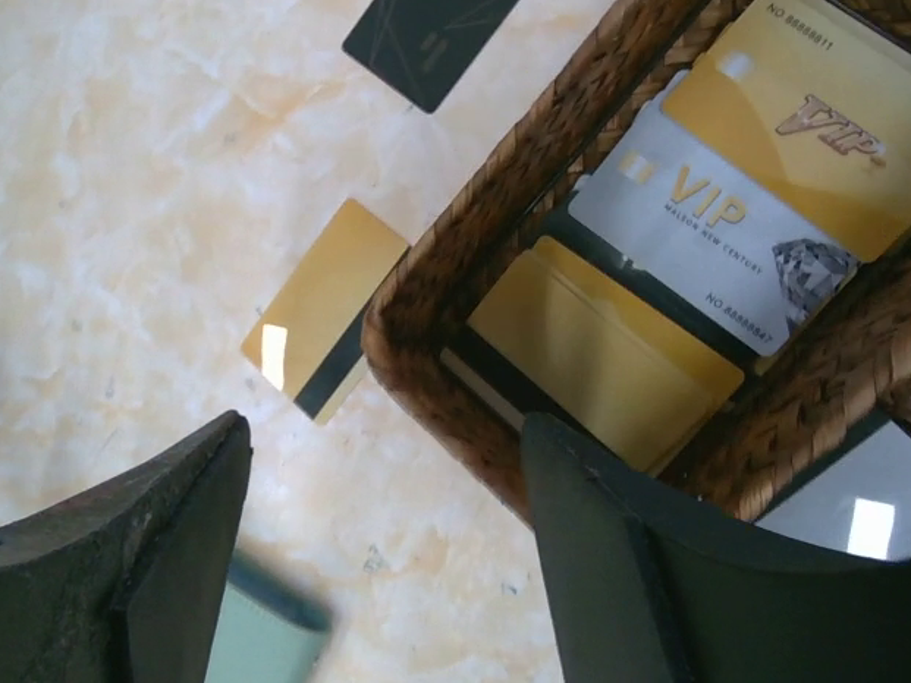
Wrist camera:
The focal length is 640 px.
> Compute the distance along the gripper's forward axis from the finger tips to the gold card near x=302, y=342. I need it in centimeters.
~9.8 cm
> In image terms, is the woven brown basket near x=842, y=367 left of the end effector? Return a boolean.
false
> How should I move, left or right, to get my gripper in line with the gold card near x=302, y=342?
left
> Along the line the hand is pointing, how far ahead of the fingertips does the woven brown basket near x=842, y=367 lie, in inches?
~0.8 in
